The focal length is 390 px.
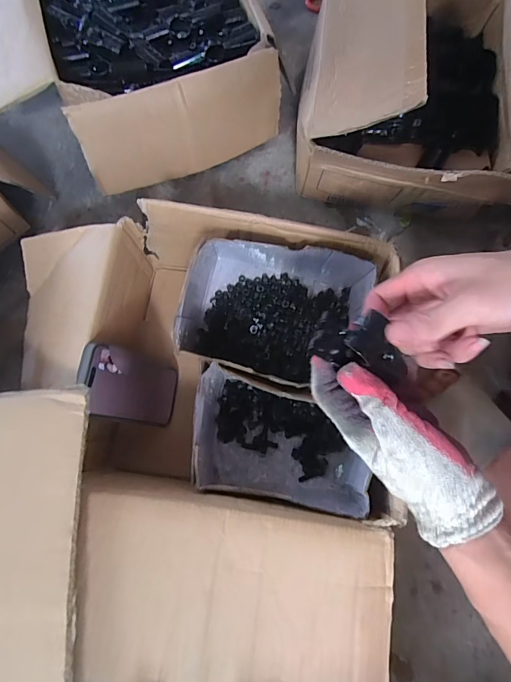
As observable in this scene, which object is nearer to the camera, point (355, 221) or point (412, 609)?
point (412, 609)

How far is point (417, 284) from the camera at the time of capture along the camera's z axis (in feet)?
0.95

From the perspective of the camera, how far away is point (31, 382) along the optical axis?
1.473 feet

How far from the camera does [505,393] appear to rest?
507mm

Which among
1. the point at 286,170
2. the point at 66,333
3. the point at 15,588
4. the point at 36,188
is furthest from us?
the point at 286,170

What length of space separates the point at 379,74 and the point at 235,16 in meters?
0.28

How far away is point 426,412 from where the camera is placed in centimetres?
34.1

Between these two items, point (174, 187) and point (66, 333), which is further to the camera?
point (174, 187)

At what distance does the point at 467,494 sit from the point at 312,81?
0.53 meters

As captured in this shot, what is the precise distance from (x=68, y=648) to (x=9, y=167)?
560mm

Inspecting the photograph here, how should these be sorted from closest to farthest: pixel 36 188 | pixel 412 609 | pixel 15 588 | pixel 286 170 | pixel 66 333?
1. pixel 15 588
2. pixel 66 333
3. pixel 412 609
4. pixel 36 188
5. pixel 286 170

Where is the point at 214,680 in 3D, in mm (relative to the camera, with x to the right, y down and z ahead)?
(-32, 264, 344)

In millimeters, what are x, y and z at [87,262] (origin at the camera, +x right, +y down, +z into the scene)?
(-184, -89, 427)

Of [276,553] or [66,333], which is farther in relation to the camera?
[66,333]

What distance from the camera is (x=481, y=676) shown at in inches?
17.85

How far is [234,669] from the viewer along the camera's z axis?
34.5cm

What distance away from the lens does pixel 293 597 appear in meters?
0.35

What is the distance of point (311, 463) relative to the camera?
0.49m

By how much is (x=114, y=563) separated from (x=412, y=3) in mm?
731

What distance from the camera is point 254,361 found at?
48.6 centimetres

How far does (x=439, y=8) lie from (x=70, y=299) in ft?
2.28

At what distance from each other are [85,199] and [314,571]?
57.8 centimetres

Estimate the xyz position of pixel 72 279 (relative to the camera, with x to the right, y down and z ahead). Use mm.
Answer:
(-202, -71, 433)
